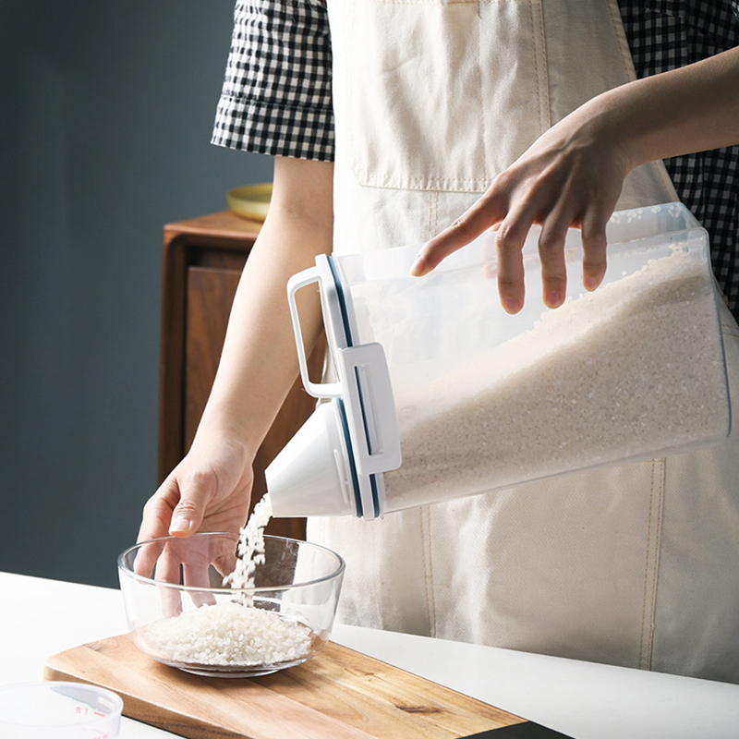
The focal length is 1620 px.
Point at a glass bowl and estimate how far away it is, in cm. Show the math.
Position in the image: (227, 612)
Endpoints: (124, 599), (334, 607)
Size in the image = sqrt((334 - 124)^2 + (607 - 599)^2) = 210 px
Actual size ≈ 13.0 cm
Distance = focal length * actual size / size in the image = 1620 * 13.0 / 210 = 100.3 cm
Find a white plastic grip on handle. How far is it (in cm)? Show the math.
Position in the image: (298, 334)
Endpoints: (297, 272), (318, 397)
Size in the image = sqrt((318 - 297)^2 + (397 - 272)^2) = 127 px
Actual size ≈ 7.1 cm
Distance = focal length * actual size / size in the image = 1620 * 7.1 / 127 = 90.6 cm
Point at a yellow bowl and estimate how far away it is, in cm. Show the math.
Position in the image: (250, 200)
Endpoints: (228, 204), (271, 196)
Size in the image = sqrt((271 - 228)^2 + (204 - 196)^2) = 44 px
Actual size ≈ 5.4 cm
Distance = focal length * actual size / size in the image = 1620 * 5.4 / 44 = 198.8 cm
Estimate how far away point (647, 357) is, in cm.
92.6
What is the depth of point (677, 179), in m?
1.076
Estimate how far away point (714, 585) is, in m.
1.099
